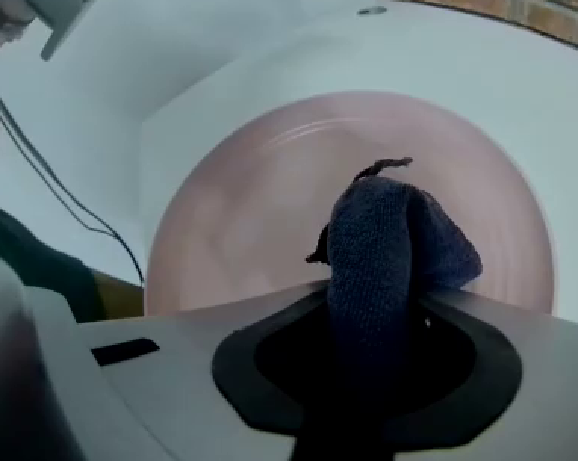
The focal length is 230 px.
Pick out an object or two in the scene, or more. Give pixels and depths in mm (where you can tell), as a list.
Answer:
- plate [490,191]: 108 mm
- thin cable [46,176]
- bunched cloth [383,236]: 83 mm

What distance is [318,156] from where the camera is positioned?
0.188m

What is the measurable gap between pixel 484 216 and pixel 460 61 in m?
0.221

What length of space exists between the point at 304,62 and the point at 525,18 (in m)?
0.385

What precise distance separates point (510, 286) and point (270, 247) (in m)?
0.158

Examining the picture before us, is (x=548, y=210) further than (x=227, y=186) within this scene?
No

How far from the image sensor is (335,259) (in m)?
0.091

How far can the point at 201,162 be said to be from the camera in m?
0.207

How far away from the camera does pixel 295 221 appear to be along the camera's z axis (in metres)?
0.176

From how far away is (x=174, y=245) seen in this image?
193 millimetres

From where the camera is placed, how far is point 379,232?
8.3cm

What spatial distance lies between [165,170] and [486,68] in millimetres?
417

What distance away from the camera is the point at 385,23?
269 millimetres

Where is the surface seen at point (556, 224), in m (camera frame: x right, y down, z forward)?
(0.172, 0.010, 0.089)

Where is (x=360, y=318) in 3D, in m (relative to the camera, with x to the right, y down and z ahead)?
(0.024, 0.033, 0.082)

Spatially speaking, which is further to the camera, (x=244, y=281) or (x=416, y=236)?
(x=244, y=281)

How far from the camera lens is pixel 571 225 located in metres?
0.083

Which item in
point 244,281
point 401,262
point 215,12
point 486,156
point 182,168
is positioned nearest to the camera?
point 401,262
